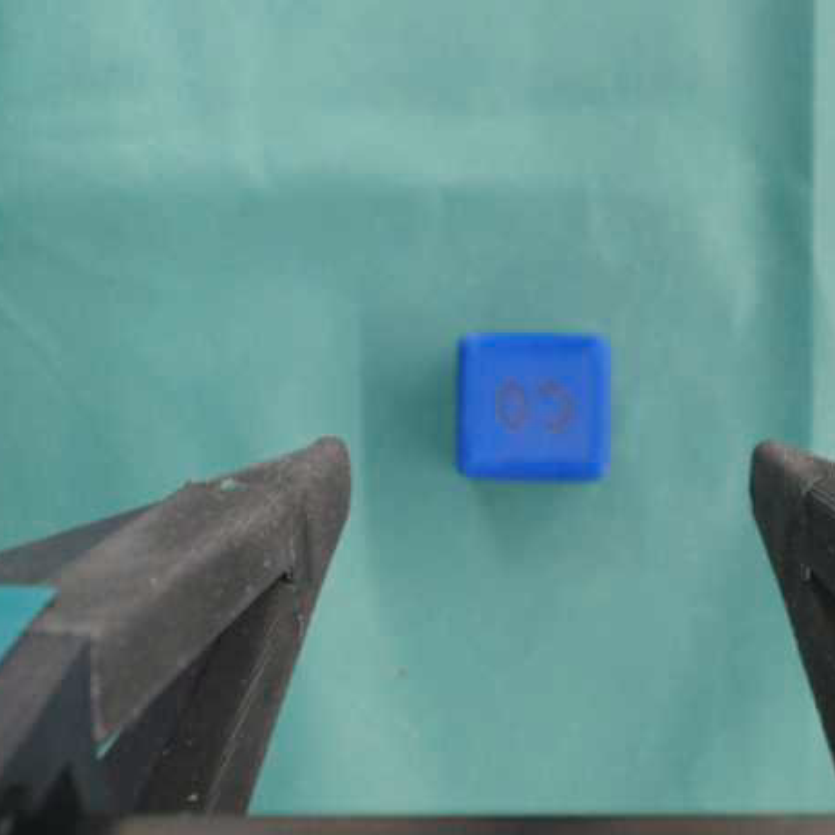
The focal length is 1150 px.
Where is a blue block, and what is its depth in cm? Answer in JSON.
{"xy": [532, 407], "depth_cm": 30.1}
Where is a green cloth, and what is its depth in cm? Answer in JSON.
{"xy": [248, 217], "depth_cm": 34.2}
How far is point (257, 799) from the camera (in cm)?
33.9
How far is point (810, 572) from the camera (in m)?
0.14
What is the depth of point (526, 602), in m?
0.34
